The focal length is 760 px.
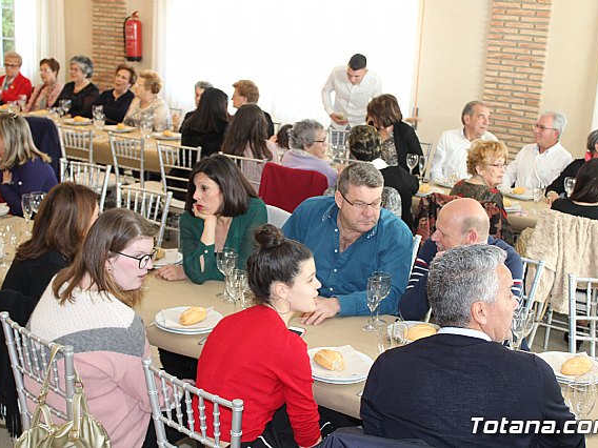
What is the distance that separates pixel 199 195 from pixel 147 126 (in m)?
4.05

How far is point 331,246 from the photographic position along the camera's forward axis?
353 cm

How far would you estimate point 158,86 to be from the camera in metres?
8.01

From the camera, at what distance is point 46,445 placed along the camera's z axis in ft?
6.43

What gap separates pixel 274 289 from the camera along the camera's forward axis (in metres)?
2.50

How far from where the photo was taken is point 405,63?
8.67 meters

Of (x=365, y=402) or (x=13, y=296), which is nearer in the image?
(x=365, y=402)

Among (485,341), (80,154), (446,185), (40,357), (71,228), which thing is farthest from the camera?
(80,154)

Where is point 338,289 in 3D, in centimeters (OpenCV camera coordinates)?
(18, 30, 348)

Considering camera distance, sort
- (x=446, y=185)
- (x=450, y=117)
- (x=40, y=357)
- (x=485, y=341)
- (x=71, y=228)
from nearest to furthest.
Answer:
(x=485, y=341) < (x=40, y=357) < (x=71, y=228) < (x=446, y=185) < (x=450, y=117)

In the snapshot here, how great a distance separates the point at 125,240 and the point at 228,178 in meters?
1.11

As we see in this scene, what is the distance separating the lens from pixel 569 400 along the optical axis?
2.17 m

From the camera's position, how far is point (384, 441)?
152 cm

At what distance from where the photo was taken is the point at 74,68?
29.0ft

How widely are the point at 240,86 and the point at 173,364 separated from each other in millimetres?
4461

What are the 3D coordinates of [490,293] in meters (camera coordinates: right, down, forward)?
(0.52, 0.19, 2.09)

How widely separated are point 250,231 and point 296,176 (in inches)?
57.8

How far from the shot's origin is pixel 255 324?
237cm

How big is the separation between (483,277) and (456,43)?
6.62 m

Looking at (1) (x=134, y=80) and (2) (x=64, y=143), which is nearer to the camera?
(2) (x=64, y=143)

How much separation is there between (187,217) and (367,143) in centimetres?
161

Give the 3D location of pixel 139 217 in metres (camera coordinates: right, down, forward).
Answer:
(-0.55, -0.02, 2.64)
